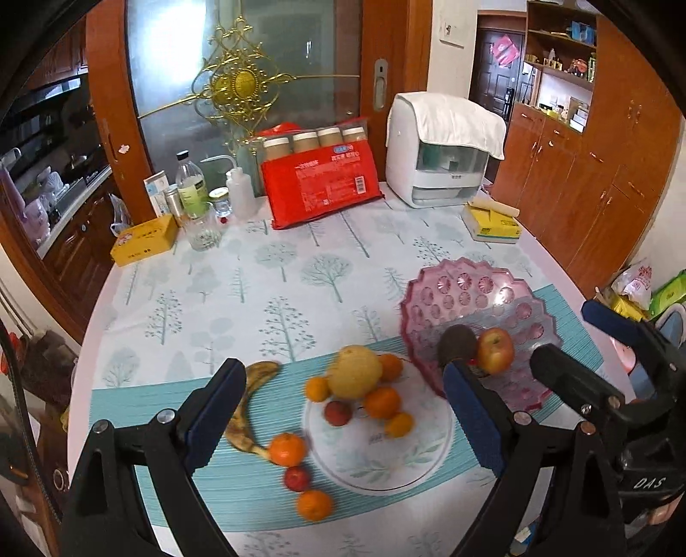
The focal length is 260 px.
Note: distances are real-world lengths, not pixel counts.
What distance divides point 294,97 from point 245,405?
70.1 centimetres

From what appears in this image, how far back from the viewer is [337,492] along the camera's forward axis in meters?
0.251

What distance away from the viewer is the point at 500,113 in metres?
2.032

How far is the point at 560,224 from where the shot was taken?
1.442 m

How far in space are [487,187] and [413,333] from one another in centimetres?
270.4

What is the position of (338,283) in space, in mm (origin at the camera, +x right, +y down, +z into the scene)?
(-5, -12, 477)

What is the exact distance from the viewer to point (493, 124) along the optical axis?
495 millimetres

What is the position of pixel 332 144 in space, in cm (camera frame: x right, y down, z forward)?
(-2.0, -33.7, 54.2)

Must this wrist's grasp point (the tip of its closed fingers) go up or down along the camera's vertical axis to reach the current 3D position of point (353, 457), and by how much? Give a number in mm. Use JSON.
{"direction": "down", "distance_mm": 174}

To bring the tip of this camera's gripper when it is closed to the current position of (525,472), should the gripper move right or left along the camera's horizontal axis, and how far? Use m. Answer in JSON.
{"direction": "right", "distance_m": 0.050}

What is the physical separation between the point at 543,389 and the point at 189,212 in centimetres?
79.9

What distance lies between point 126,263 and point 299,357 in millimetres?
543

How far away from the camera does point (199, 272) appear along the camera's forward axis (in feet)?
1.625

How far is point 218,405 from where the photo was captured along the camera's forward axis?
0.279 feet

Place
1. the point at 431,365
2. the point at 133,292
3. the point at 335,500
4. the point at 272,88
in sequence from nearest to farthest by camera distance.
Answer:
the point at 335,500 < the point at 431,365 < the point at 133,292 < the point at 272,88

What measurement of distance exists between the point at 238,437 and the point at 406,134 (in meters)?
0.654

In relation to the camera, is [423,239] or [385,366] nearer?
[385,366]

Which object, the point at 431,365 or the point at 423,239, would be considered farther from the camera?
the point at 423,239

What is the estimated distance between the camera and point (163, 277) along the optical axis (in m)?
0.484

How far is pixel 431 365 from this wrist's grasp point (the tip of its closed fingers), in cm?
24.2

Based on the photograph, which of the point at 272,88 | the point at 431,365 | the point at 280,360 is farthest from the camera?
the point at 272,88

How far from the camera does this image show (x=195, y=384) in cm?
33.7

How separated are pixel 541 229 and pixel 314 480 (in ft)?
7.518

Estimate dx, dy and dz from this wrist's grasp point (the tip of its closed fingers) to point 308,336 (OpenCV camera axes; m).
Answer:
(-0.050, 0.036, 0.272)

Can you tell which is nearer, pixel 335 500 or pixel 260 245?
pixel 335 500

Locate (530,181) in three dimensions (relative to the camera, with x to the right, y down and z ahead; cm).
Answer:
(154.8, -89.5, 161.2)

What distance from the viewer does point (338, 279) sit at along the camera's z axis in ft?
1.589
